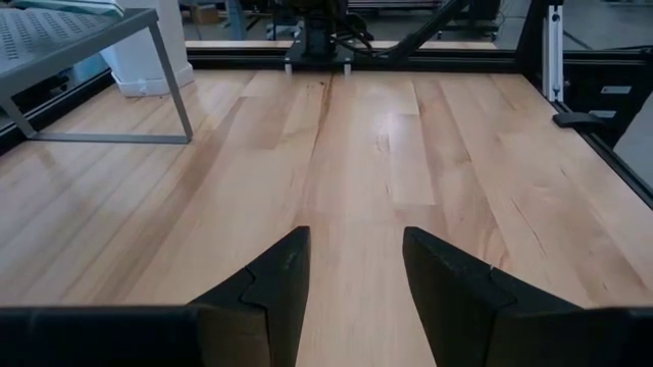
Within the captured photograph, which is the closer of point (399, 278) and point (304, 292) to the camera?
point (304, 292)

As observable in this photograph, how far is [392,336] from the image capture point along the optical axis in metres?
0.22

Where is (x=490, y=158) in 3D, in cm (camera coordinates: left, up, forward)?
(-18.5, 3.2, 37.7)

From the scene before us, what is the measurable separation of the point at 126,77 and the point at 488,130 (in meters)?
0.55

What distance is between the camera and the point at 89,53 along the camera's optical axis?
0.26m

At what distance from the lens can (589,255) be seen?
0.27 meters

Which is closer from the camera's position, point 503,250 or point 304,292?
point 304,292

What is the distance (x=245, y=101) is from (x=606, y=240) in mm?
467

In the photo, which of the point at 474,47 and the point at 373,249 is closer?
the point at 373,249

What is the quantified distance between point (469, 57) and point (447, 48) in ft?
0.18

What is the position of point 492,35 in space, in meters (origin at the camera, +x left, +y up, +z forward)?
(-1.689, 1.568, 3.391)

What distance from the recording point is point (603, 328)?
38mm

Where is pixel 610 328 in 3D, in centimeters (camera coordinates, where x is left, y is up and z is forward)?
(-3.2, -1.6, 3.7)

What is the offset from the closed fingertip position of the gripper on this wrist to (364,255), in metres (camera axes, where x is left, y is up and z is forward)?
(-0.019, -0.038, 0.164)

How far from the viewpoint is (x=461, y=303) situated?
0.07 metres

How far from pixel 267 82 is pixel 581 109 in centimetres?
55.4

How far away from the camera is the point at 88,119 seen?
1.553 feet

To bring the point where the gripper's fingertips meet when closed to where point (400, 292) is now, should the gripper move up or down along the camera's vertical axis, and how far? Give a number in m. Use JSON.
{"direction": "down", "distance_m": 0.060}

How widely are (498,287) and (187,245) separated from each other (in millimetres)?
274

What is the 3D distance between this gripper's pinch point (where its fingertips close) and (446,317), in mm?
39

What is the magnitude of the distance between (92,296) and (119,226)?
0.07m

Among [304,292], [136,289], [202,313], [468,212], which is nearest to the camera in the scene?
[202,313]

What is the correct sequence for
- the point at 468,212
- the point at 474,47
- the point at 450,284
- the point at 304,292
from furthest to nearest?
1. the point at 474,47
2. the point at 468,212
3. the point at 304,292
4. the point at 450,284

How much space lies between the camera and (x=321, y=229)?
298mm

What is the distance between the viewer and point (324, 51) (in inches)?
23.26

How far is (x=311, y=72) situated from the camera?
592 millimetres

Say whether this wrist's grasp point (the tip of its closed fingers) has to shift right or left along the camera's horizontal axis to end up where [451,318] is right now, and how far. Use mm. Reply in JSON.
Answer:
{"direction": "right", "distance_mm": 18}
